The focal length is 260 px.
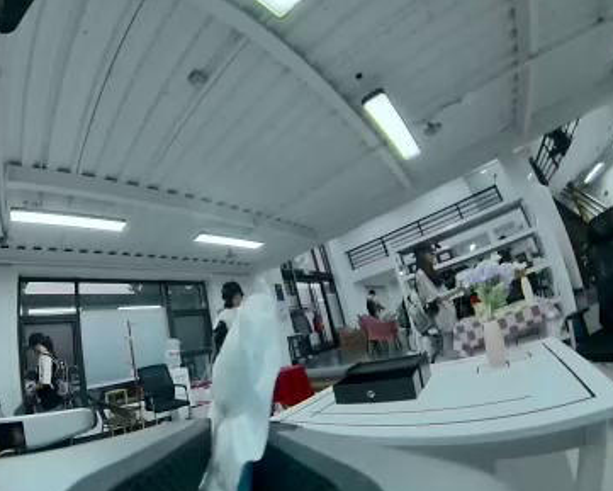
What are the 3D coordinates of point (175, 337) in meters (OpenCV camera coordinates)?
(-2.468, 1.757, 4.258)

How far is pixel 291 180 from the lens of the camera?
3466 millimetres

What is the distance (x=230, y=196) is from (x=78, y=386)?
377.7 centimetres

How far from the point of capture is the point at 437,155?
12.808ft

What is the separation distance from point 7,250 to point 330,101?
4578 mm

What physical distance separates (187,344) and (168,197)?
314.4 centimetres

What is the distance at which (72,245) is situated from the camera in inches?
110.28

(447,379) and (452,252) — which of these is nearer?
(447,379)

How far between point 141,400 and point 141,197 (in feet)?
9.544

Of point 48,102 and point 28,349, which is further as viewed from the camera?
point 28,349

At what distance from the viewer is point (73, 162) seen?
1.742 m

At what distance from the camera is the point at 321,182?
3.726m

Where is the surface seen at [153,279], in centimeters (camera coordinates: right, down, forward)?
(-290.6, 59.6, 429.3)

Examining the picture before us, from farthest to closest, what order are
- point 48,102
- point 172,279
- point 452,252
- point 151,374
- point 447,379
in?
point 172,279, point 452,252, point 151,374, point 48,102, point 447,379

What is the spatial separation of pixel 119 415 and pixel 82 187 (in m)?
2.813

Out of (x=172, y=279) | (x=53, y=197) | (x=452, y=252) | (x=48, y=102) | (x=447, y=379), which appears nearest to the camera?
(x=447, y=379)

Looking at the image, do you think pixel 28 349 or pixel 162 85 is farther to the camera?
pixel 28 349

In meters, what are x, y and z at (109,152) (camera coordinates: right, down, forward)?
(-1.721, -0.955, 1.875)

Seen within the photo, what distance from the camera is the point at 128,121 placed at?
5.669 ft

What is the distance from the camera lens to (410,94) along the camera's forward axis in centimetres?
261.4

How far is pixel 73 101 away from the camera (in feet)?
4.301

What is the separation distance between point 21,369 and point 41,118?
11.793 ft

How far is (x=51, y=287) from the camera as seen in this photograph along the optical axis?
2.806 m
